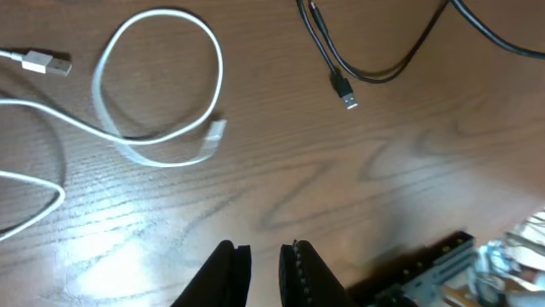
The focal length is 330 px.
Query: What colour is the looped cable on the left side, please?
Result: White
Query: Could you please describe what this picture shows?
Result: A white cable and a black cable with USB plugs lie on a shiny brown wood-grain surface, with two dark gripper fingers at the bottom edge and some blurry clutter at the lower right.
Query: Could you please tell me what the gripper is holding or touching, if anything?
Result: Nothing
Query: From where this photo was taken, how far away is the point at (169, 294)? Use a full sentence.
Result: The image puts the point at (169, 294) at a depth of 31.9 centimeters.
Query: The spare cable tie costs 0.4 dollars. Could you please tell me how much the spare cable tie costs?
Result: The spare cable tie costs 0.4 dollars.
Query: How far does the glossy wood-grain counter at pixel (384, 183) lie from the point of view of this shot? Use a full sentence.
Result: In camera coordinates, the glossy wood-grain counter at pixel (384, 183) has a depth of 42.7 centimeters.
